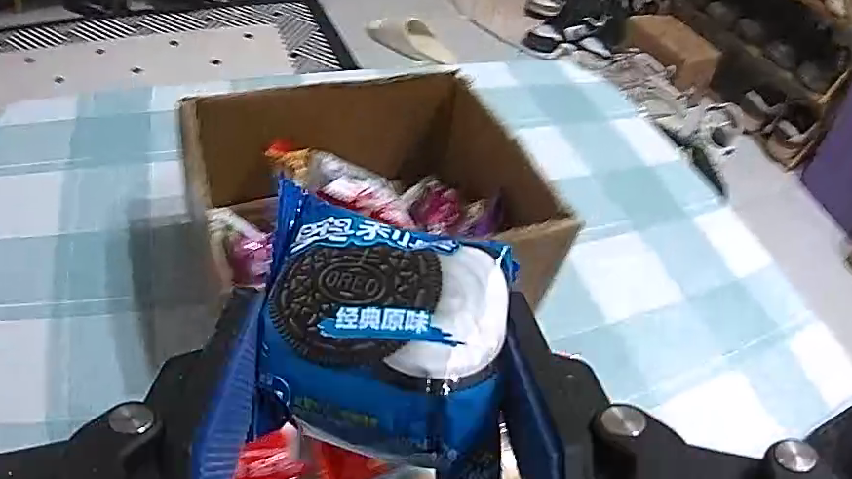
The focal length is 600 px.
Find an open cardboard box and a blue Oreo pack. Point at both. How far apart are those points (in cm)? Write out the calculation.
Open cardboard box: pixel (474, 124), depth: about 43.5 cm
Blue Oreo pack: pixel (386, 319), depth: about 10.0 cm
Difference in the image plane: about 8.3 cm
Depth difference = 43.5 - 10.0 = 33.5 cm
Straight-line distance = sqrt(difference in the image plane^2 + depth difference^2) = sqrt(8.3^2 + 33.5^2) = 34.5 cm
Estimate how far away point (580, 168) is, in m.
0.545
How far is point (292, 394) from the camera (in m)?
0.100
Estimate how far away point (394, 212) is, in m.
0.359
